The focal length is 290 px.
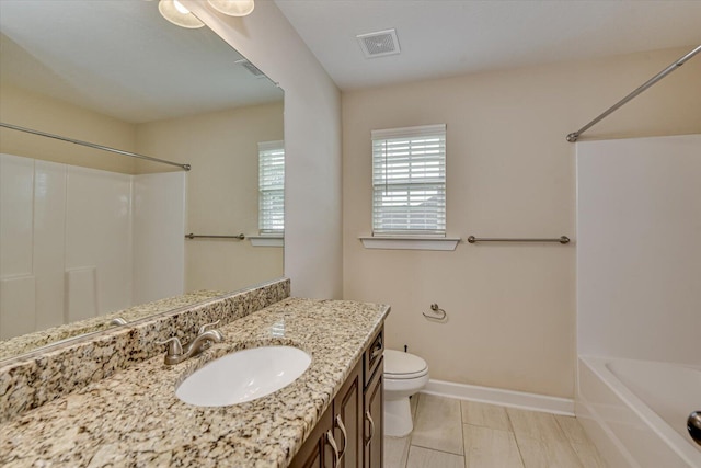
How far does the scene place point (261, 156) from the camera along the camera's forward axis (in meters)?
1.42

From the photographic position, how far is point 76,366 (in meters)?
0.68

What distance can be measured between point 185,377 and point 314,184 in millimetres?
1349

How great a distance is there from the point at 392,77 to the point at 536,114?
105cm

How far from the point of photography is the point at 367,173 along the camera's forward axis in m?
2.39

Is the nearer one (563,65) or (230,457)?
(230,457)

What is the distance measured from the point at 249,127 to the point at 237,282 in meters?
0.70

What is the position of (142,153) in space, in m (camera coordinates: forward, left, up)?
(0.89, 0.63, 0.24)

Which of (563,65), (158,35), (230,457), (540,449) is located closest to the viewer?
(230,457)

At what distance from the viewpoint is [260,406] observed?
0.62 metres

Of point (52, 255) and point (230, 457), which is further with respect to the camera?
point (52, 255)

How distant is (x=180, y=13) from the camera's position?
40.4 inches

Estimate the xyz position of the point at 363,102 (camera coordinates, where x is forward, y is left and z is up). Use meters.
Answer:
(2.40, -0.10, 1.08)

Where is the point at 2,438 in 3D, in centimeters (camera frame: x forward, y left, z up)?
(51, 61, -36)

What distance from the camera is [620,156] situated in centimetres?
187

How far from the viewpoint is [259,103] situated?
4.56 ft

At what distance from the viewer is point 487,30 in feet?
5.53

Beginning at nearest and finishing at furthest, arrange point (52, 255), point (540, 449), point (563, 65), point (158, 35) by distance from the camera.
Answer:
point (52, 255) < point (158, 35) < point (540, 449) < point (563, 65)

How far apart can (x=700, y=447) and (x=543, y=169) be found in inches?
61.0

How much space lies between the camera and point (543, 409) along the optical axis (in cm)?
201

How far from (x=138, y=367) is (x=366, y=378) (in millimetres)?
724

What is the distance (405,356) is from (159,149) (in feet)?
6.01

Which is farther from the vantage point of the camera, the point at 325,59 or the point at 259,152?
the point at 325,59
